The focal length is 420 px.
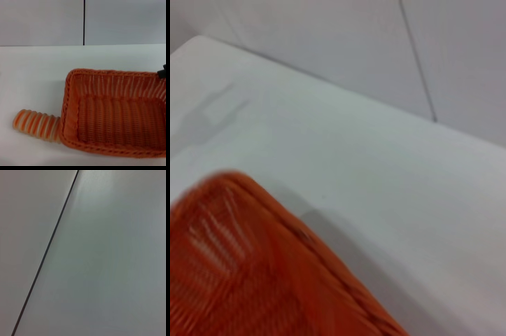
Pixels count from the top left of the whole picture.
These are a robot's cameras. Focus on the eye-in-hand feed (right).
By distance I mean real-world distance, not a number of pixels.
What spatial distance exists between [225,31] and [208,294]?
44.4cm

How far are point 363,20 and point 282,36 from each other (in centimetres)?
17.9

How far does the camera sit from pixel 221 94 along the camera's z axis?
2.028 ft

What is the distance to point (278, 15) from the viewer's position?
0.488 meters

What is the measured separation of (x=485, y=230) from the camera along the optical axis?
0.328 meters

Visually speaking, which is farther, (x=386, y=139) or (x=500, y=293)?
(x=386, y=139)

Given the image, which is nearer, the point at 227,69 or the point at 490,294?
the point at 490,294

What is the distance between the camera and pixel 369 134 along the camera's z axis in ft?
1.456

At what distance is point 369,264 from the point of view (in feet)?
1.135

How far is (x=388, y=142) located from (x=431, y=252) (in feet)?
0.434

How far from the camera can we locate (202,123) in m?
0.588

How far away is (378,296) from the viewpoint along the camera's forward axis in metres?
0.325

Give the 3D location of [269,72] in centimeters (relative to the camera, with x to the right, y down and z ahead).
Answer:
(-9.9, -13.7, 60.6)

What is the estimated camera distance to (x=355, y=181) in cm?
40.9

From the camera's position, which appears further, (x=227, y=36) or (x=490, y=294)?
(x=227, y=36)

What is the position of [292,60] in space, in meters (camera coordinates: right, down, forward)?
(-0.060, -0.142, 0.559)

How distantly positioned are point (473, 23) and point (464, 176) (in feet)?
0.431
